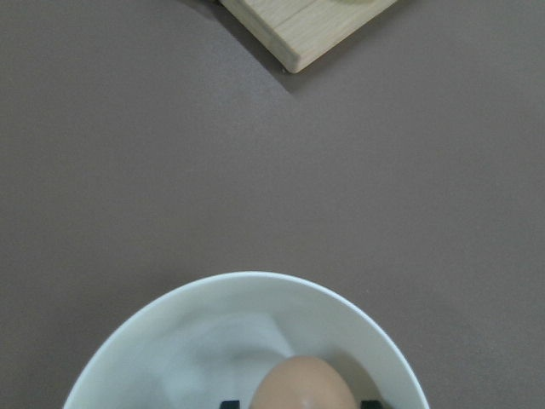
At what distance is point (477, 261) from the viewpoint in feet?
0.647

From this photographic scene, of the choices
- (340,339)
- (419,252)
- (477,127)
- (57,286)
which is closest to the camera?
(340,339)

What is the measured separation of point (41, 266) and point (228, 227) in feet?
0.278

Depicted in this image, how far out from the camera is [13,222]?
7.08 inches

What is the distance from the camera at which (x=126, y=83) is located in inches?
8.06

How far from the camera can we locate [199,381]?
0.533ft

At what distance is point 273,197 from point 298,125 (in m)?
0.042

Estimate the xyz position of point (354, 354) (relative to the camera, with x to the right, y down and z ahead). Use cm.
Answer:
(3.1, 5.5, 14.8)

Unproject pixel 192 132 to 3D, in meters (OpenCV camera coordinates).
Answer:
(-0.041, -0.038, 0.201)

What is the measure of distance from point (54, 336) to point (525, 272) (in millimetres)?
223

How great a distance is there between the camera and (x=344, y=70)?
0.724 feet

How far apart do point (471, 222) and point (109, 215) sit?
17.9 centimetres

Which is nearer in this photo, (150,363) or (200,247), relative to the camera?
(150,363)

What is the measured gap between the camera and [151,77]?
207 mm

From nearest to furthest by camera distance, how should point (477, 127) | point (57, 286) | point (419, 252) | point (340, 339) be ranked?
point (340, 339), point (57, 286), point (419, 252), point (477, 127)

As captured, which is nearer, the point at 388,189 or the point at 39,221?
the point at 39,221

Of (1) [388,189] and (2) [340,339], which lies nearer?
(2) [340,339]

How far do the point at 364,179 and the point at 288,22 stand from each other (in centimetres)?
8.9

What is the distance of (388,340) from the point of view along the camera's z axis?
0.444 ft

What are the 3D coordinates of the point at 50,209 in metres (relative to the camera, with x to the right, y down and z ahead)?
(-0.103, 0.001, 0.183)

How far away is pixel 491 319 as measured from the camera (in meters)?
0.189

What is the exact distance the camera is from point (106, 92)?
0.202 metres

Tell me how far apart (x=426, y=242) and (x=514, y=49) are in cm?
13.8
